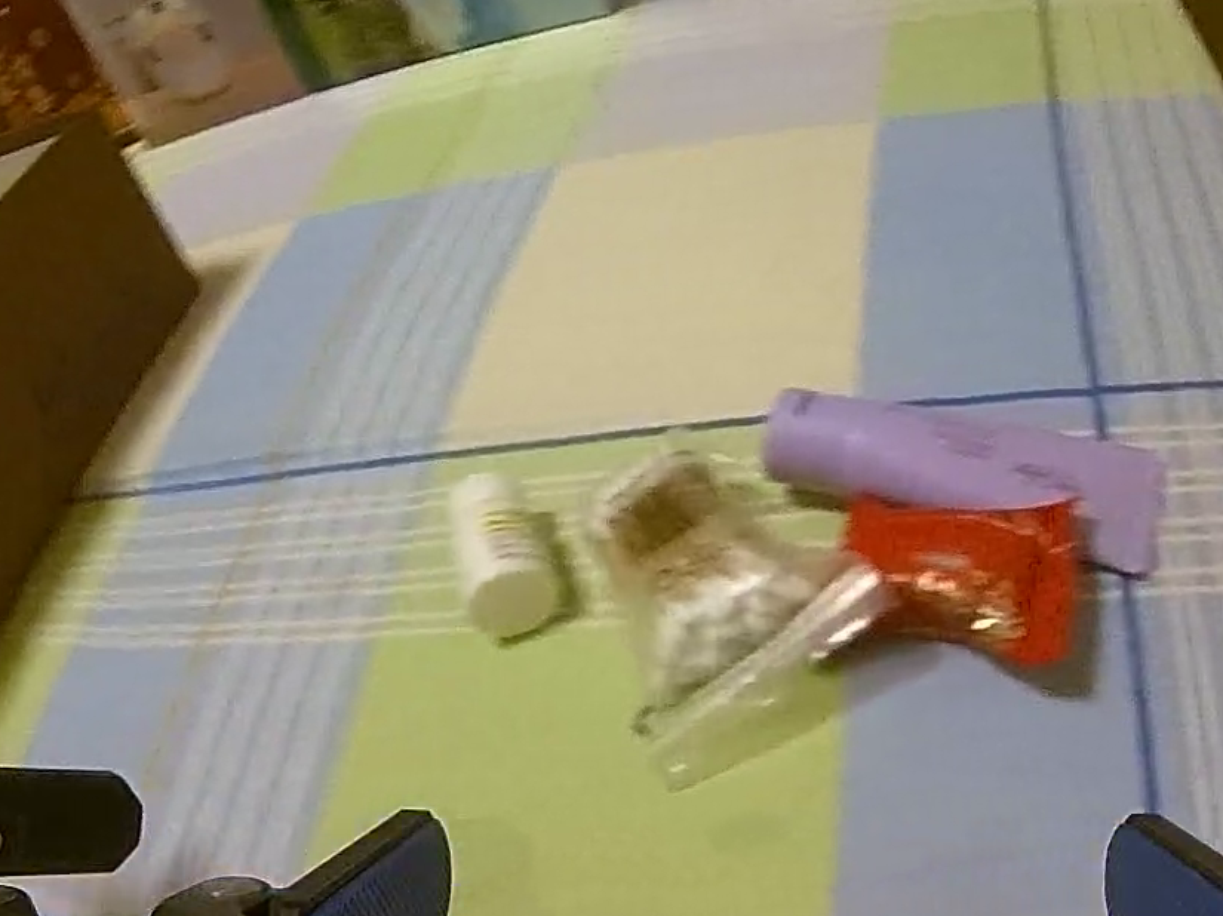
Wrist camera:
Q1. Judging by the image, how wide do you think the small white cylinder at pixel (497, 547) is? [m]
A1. 0.026m

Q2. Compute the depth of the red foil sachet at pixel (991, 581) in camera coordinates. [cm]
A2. 26.6cm

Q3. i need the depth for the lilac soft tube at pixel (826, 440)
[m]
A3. 0.307m

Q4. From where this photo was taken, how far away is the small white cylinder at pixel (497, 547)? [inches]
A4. 12.0in

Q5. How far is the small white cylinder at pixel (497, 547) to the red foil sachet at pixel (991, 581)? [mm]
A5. 136mm

